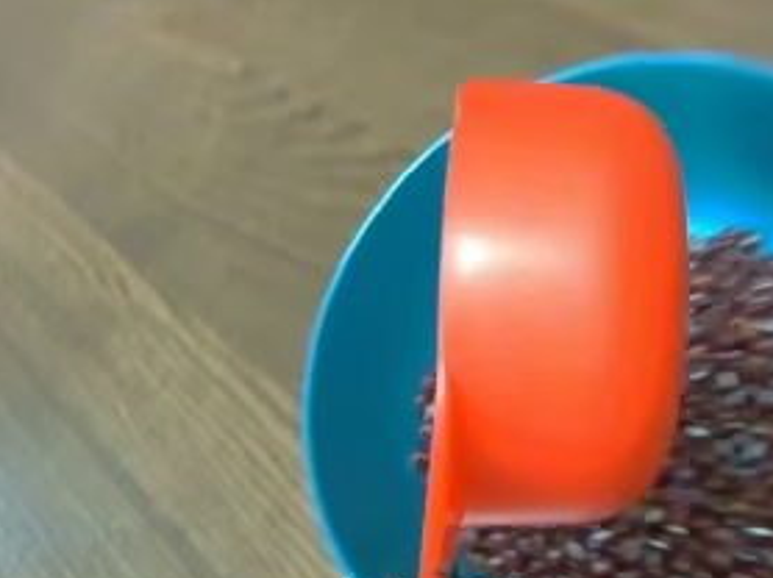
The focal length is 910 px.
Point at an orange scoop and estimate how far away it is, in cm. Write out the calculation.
Location: (563, 304)
Edges: (438, 376), (679, 393)
Size in pixels = √((679 − 438)² + (393 − 376)²) = 242 px
Real size ≈ 2.9 cm
Depth = focal length × real size ÷ size in pixels = 910 × 2.9 ÷ 242 = 10.9 cm
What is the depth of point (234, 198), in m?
0.45
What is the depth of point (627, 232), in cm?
10.3
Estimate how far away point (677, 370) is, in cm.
10.8
